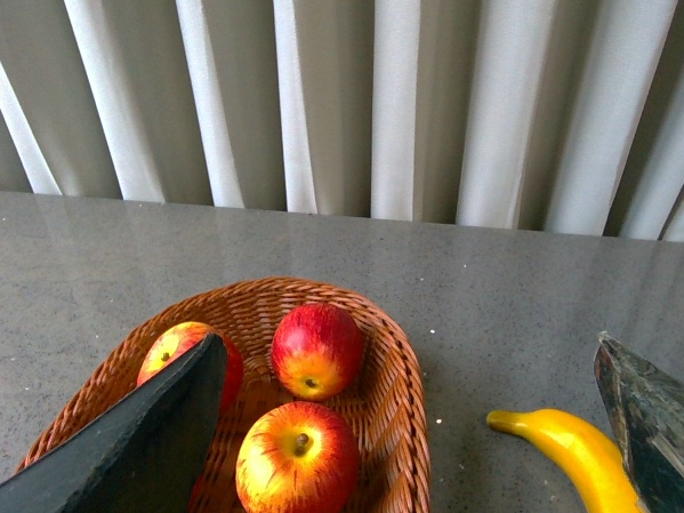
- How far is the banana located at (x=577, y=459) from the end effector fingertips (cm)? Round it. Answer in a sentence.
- The banana located at (x=577, y=459) sits 29 centimeters from the gripper's fingertips.
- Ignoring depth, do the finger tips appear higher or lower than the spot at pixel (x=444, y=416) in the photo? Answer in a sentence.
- The finger tips are higher in the photo.
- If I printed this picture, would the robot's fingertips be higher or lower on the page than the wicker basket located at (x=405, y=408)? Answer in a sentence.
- In the picture, the robot's fingertips appear higher than the wicker basket located at (x=405, y=408).
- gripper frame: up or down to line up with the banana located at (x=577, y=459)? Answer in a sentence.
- In gripper coordinates, the vertical direction toward the banana located at (x=577, y=459) is down.
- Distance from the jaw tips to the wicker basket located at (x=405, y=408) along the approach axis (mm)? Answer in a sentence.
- Counting only the direction the gripper points, the wicker basket located at (x=405, y=408) is ahead of the jaw tips by 129 millimeters.
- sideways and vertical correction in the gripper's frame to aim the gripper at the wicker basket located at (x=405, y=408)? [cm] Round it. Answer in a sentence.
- The alignment correction needed for the wicker basket located at (x=405, y=408) in the gripper's frame is 2 centimeters to the right and 17 centimeters down.
